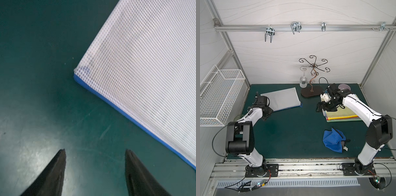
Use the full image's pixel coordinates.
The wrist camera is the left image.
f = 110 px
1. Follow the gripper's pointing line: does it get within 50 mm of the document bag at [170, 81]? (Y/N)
N
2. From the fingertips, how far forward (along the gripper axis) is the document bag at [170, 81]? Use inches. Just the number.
4.0
